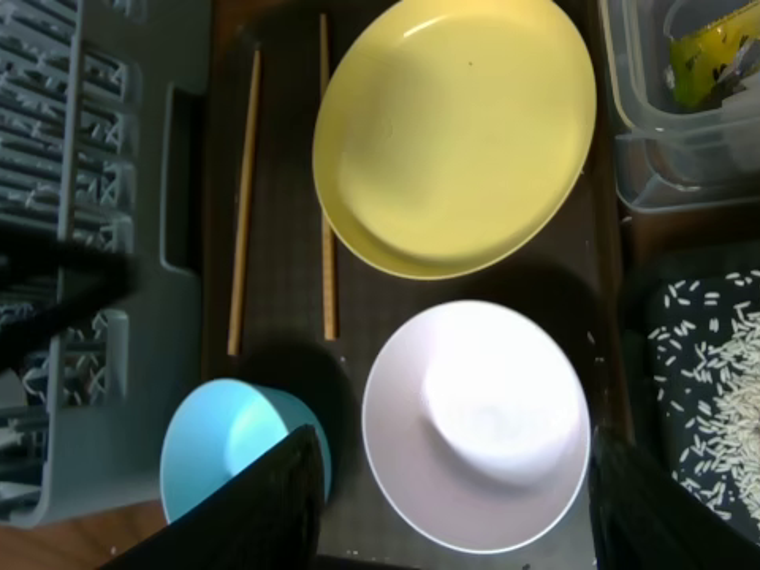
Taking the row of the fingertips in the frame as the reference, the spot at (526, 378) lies above it.
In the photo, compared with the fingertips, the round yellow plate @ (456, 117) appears higher.
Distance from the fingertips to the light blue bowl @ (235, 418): 30.8 cm.
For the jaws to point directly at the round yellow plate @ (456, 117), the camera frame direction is up.
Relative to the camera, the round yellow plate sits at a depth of 32.1 cm.
